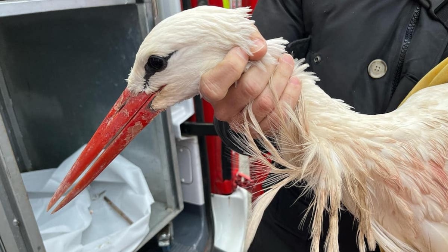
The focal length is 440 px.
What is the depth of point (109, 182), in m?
0.822
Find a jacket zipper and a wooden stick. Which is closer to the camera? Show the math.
Jacket zipper: at (405, 48), depth ≈ 52.4 cm
Wooden stick: at (118, 210), depth ≈ 78.8 cm
Comparison: 52.4 < 78.8
Answer: jacket zipper
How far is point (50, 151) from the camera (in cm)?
89.4
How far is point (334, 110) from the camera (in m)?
0.466
